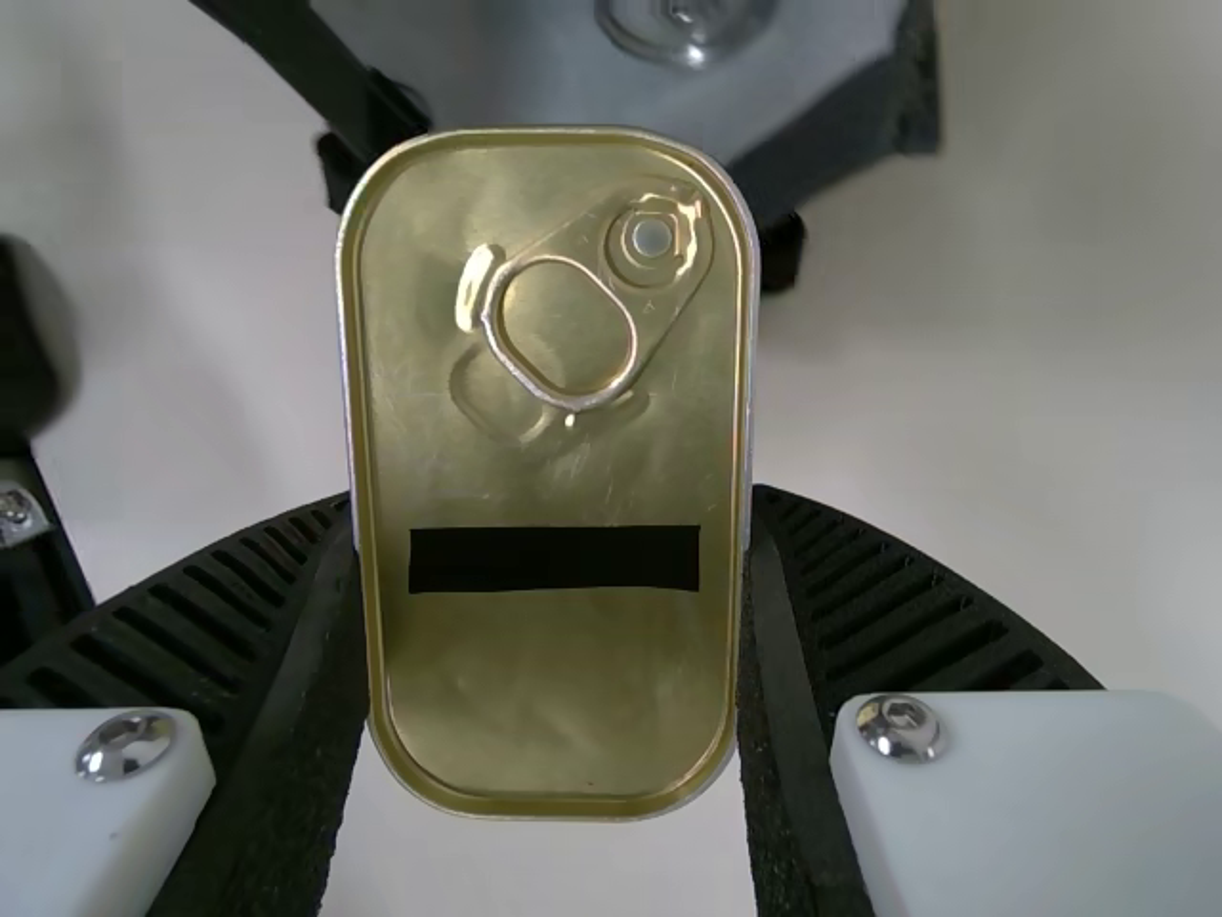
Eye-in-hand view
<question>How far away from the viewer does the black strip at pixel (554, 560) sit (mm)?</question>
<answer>101</answer>
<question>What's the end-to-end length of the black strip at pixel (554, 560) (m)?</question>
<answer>0.039</answer>
